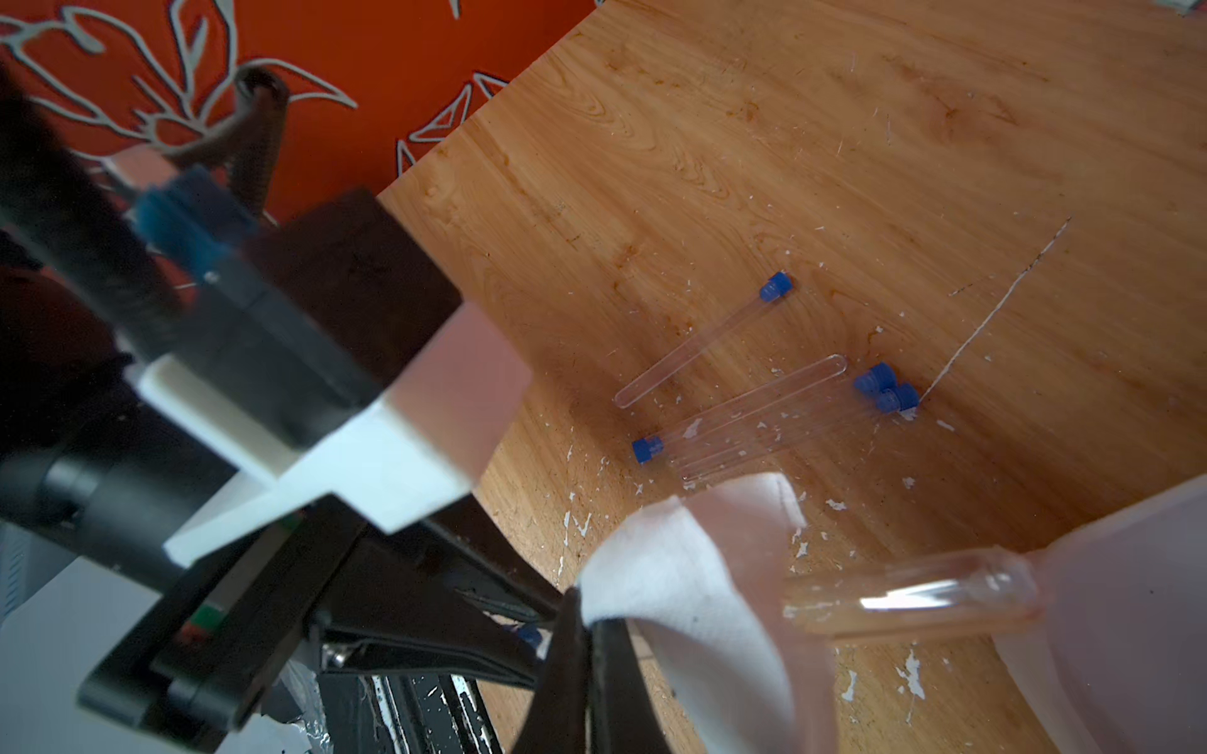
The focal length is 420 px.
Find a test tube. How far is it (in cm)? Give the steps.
Position in the image: (777, 286)
Edge pixels: (617, 405), (789, 278)
Size in the image = sqrt((789 - 617)**2 + (405 - 278)**2) = 214 px
True size ~ 16.4 cm
Depth = focal length * true size / size in the image = 420 * 16.4 / 214 = 32.2 cm
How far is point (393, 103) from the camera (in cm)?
55.3
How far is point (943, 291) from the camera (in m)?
0.302
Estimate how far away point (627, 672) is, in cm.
6.9
